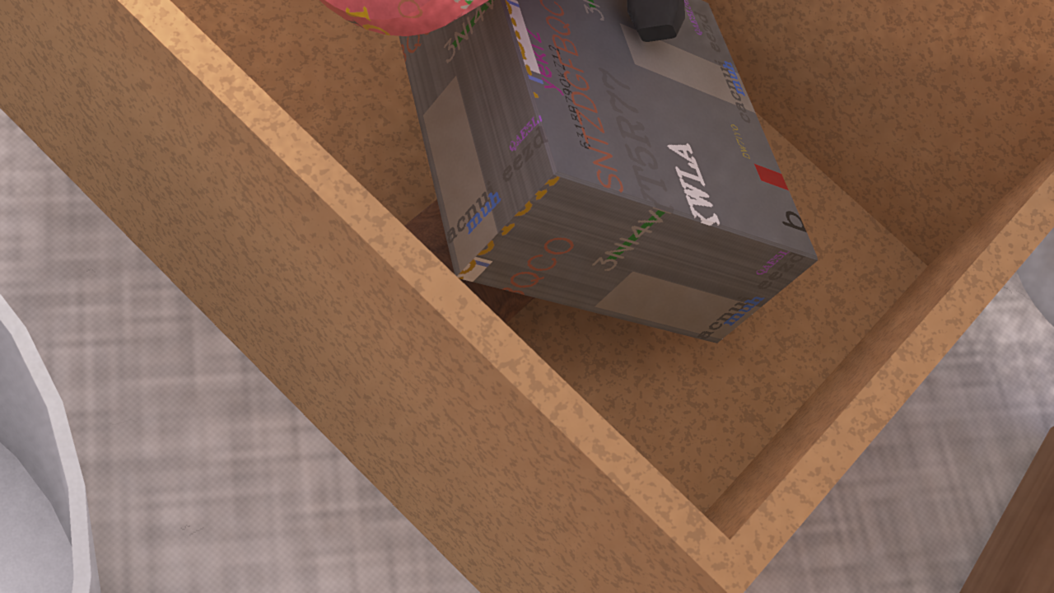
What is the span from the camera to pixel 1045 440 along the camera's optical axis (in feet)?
1.429

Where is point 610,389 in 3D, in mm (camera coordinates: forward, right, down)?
(410, 26, 28)

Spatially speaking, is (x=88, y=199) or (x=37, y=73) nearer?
(x=37, y=73)

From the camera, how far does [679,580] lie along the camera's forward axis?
0.279 m

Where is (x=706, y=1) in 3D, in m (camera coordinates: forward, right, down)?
(0.451, 0.060, -0.100)

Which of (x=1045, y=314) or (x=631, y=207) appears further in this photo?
(x=1045, y=314)

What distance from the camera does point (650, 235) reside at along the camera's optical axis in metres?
0.348

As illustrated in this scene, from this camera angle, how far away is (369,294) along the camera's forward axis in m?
0.299

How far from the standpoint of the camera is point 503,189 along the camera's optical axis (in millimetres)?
335

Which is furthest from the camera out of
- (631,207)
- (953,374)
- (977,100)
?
(953,374)

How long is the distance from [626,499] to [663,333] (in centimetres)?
15.5

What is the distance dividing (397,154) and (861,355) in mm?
158

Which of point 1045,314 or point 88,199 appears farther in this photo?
point 1045,314

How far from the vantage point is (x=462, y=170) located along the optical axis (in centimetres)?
35.2

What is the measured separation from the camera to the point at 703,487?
1.323ft

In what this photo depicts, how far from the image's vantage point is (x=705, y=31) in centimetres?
41.9

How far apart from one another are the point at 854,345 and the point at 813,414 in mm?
90

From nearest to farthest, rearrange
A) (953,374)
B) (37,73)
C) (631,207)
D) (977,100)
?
1. (631,207)
2. (37,73)
3. (977,100)
4. (953,374)

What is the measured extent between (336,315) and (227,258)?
0.046 metres

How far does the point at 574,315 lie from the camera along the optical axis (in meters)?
0.418

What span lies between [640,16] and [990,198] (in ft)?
0.422

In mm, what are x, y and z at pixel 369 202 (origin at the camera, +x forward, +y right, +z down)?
(286, -34, -20)

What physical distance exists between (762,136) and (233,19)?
0.176 m
